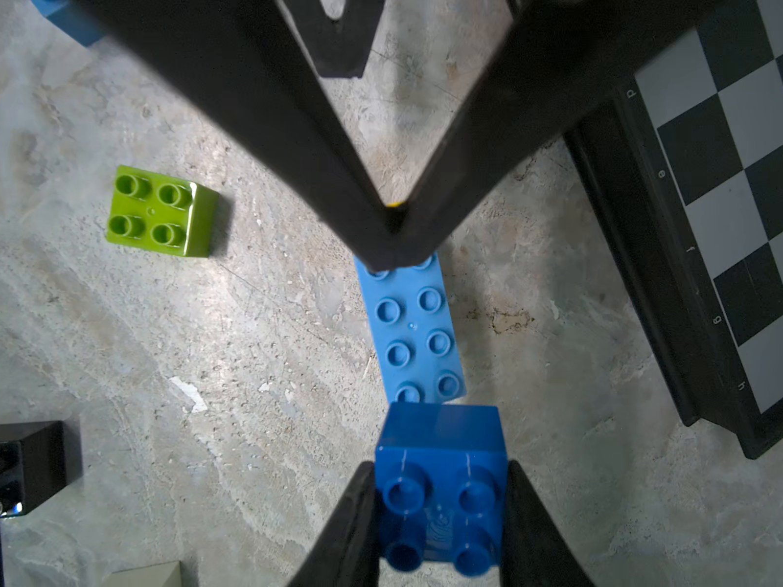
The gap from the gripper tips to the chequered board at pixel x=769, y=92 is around 9.4 in.
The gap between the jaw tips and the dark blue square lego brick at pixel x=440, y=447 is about 1.0 in.
